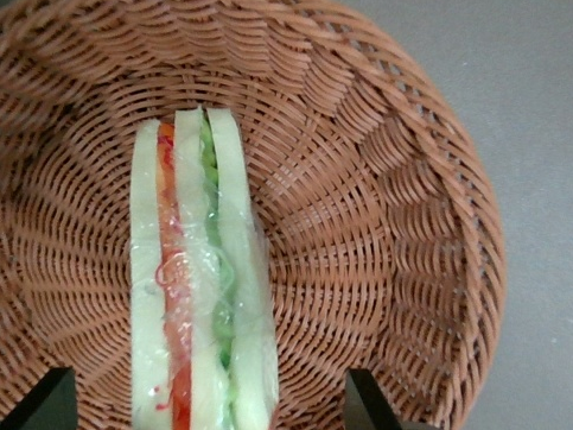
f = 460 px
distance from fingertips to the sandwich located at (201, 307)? 2.6cm
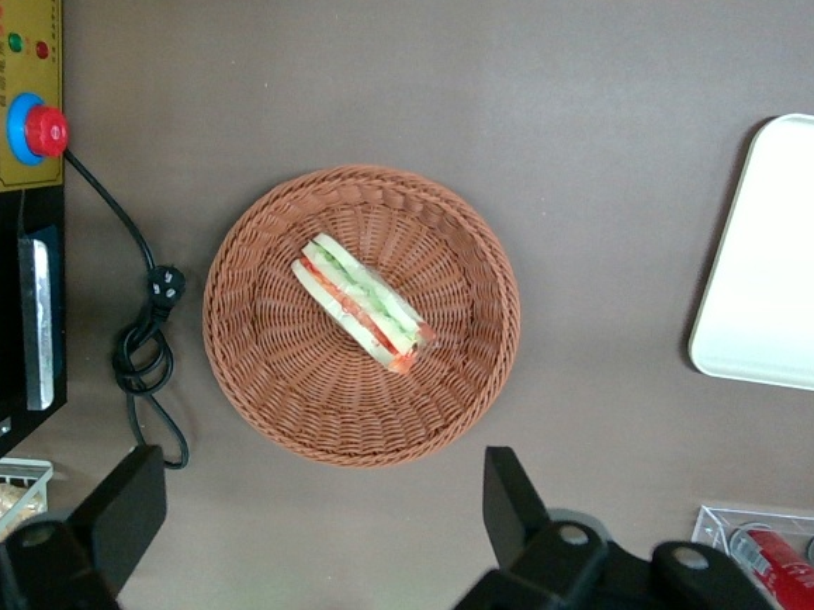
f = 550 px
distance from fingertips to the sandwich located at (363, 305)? 29.4cm
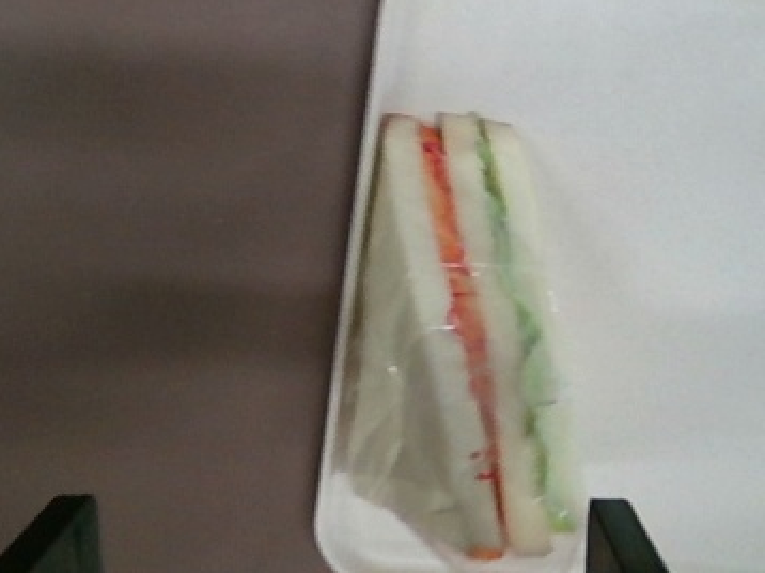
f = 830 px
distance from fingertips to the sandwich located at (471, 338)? 10.1cm
